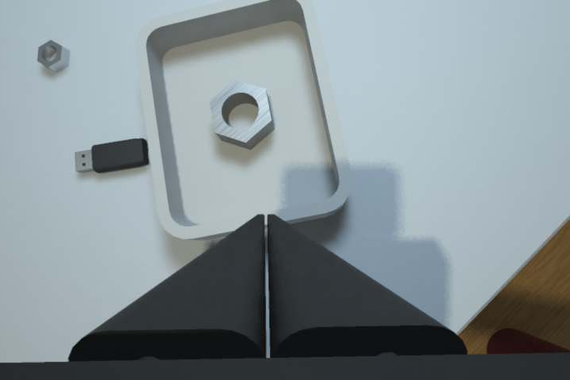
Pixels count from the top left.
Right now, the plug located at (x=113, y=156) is 0.134 m from the gripper tips.
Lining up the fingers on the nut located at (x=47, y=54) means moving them 0.140 m left and 0.061 m up.
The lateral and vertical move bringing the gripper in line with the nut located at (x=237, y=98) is 0.016 m left and 0.037 m up.
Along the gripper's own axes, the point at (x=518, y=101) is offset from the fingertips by 0.141 m right, 0.037 m up and 0.093 m forward.
